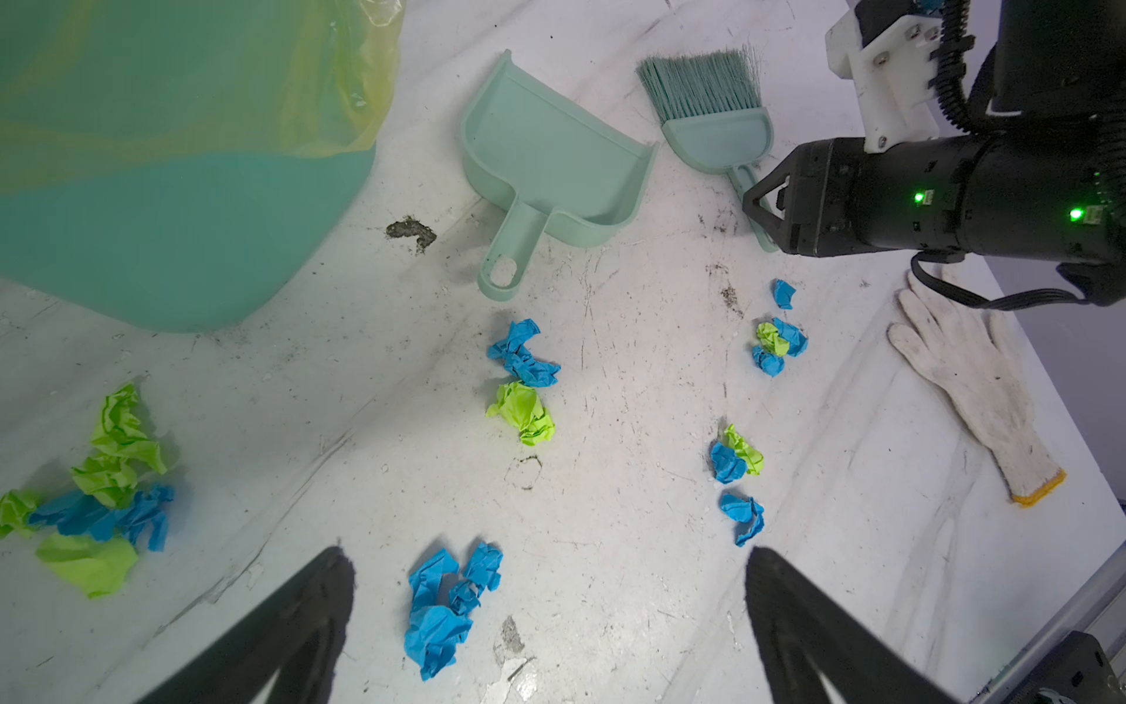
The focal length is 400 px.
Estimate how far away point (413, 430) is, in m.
0.242
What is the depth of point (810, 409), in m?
0.324
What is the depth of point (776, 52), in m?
0.432
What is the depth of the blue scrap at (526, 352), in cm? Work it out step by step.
Actual size ≈ 4.4 cm
Edge pixels: (508, 336), (557, 381)
Size in the image = √((557 − 508)² + (381 − 336)²) = 67 px
Distance = focal length × actual size ÷ size in the image = 400 × 4.4 ÷ 67 = 26.3 cm
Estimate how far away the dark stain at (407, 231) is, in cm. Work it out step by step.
Actual size ≈ 2.9 cm
Edge pixels: (392, 223), (431, 243)
Size in the image = √((431 − 392)² + (243 − 223)²) = 44 px
Distance = focal length × actual size ÷ size in the image = 400 × 2.9 ÷ 44 = 26.4 cm
